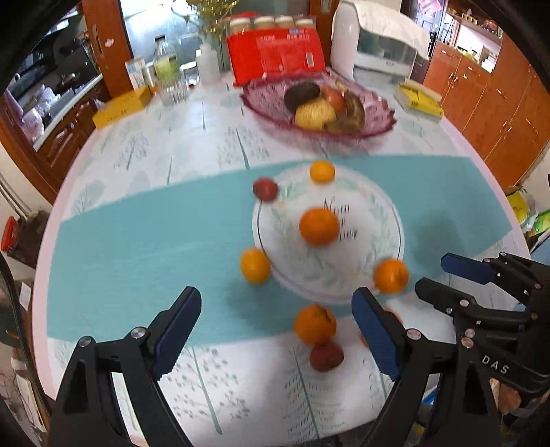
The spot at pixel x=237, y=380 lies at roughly 17.4cm from the camera.
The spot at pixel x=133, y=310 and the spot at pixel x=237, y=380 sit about 14.7cm from each other.
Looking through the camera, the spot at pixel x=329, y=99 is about 32.7cm away.
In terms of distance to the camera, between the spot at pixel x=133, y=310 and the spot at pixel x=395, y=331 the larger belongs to the spot at pixel x=133, y=310.
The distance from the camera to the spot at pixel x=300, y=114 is 30.6cm.
